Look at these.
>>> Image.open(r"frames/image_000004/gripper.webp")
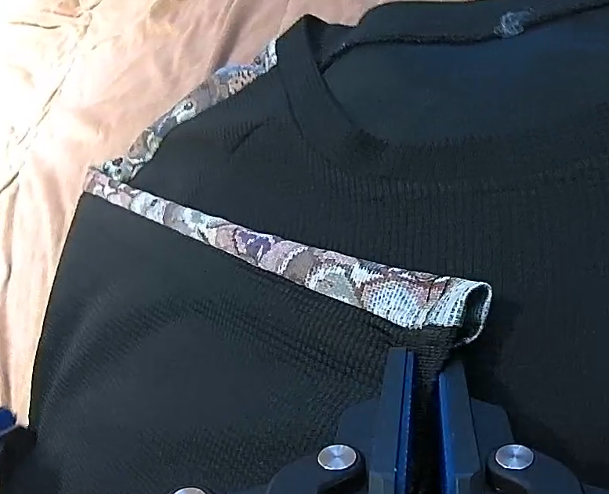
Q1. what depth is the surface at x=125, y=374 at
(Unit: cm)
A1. 18.9cm.

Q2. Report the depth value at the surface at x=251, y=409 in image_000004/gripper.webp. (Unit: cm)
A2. 14.5cm.

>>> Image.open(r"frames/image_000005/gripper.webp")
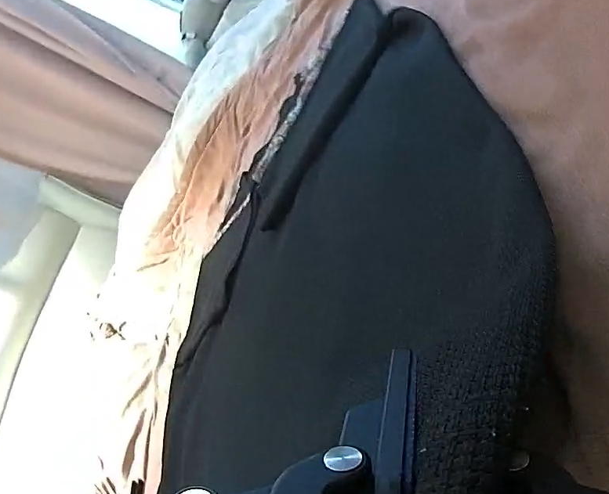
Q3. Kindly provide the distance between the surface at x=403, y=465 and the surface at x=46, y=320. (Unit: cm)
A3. 165.3cm.

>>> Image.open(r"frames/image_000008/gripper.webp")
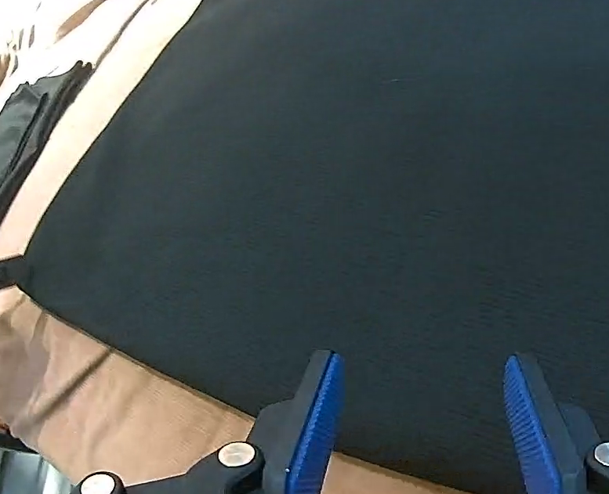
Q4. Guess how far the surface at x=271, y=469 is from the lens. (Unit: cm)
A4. 8.0cm.

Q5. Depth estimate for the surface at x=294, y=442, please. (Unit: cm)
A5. 8.7cm.

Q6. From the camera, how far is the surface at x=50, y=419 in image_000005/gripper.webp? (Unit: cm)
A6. 118.5cm.

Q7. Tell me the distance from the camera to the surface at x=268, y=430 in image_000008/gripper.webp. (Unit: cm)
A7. 9.2cm.

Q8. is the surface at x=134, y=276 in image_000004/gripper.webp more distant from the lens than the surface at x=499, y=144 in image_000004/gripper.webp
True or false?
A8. True.

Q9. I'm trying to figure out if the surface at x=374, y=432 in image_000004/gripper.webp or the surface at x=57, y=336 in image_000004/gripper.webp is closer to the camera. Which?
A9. The surface at x=374, y=432 in image_000004/gripper.webp.

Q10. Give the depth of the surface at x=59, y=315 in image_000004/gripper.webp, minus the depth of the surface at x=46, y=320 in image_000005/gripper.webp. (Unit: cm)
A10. -121.8cm.

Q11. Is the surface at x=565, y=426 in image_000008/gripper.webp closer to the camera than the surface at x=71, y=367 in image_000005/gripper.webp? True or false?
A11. True.

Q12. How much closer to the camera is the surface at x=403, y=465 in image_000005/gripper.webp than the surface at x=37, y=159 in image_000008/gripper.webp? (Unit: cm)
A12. 41.6cm.

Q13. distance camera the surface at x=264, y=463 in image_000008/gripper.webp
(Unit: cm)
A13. 8.2cm.

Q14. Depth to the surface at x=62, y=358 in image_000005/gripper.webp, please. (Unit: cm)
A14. 137.1cm.

